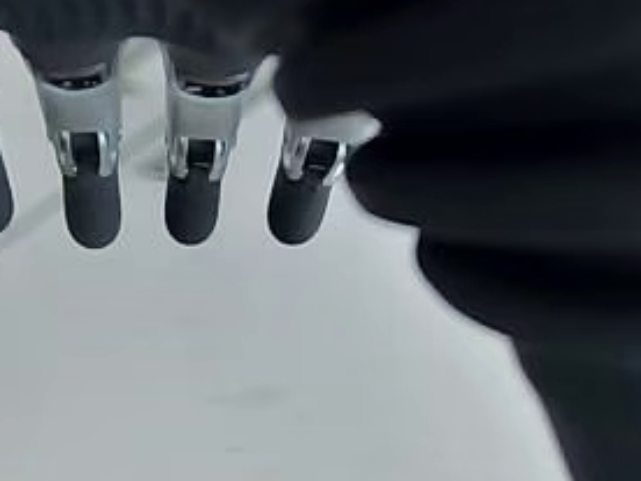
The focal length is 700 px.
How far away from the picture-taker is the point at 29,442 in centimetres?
57.7

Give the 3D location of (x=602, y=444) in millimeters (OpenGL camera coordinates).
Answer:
(33, -25, -89)

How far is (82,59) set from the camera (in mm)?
116

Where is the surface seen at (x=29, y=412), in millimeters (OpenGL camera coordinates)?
(-254, -149, -579)

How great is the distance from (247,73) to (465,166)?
0.076 m

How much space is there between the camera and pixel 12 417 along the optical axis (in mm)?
582

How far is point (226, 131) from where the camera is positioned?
160 millimetres

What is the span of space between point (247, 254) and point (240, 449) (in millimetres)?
161

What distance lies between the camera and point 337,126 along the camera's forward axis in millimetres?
138

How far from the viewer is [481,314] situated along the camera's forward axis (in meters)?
0.089

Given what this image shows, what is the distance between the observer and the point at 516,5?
64 millimetres

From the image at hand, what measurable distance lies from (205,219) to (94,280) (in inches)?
16.32

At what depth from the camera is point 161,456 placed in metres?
0.571

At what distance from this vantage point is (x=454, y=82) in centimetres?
7.0

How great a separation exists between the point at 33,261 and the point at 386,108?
1.884 ft

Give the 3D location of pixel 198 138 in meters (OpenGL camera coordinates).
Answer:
(-0.029, 0.024, -0.161)
